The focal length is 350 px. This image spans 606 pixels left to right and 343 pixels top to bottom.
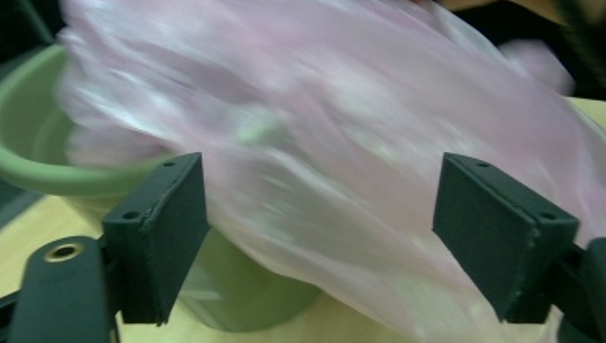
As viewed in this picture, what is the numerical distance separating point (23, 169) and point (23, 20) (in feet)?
6.69

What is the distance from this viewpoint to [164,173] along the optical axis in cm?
8.8

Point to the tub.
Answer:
(25, 152)

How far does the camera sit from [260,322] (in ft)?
0.89

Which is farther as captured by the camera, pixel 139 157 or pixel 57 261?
pixel 139 157

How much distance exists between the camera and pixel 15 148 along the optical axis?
182 millimetres

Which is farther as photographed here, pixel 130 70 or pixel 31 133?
pixel 31 133

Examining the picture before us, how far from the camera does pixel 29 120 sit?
207 millimetres

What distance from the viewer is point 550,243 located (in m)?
0.07

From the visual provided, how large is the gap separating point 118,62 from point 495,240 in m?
0.15

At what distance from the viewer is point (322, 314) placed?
282mm

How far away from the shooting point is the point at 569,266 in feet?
0.23

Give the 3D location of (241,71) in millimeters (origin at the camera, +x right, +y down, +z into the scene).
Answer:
(-25, -40, 140)

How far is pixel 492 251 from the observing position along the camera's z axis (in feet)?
0.27

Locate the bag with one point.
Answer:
(340, 138)

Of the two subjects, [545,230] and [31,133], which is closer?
[545,230]

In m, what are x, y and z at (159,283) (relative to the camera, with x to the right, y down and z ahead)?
(-0.030, 0.024, 0.073)

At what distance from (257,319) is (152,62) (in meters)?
0.20

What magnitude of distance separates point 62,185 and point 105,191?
0.02 metres
